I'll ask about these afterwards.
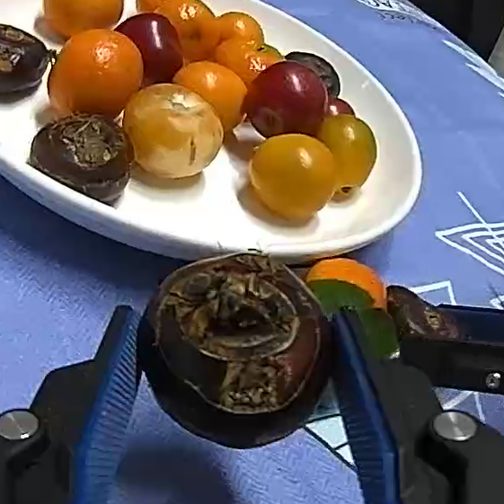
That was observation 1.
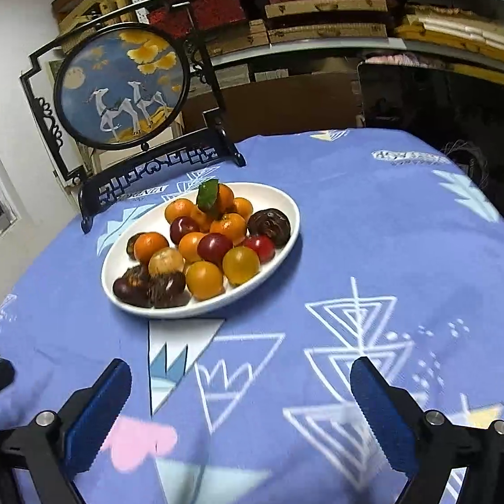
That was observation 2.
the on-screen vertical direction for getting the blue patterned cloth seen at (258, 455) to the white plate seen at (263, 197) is up
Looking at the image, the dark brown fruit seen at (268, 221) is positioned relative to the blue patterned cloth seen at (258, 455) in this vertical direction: up.
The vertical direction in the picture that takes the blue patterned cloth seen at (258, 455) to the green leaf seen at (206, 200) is up.
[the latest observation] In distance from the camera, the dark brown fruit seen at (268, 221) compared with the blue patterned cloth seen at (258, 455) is farther.
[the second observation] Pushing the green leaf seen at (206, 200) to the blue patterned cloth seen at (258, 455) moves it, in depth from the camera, closer
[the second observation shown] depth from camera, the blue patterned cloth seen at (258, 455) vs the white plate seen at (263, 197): closer
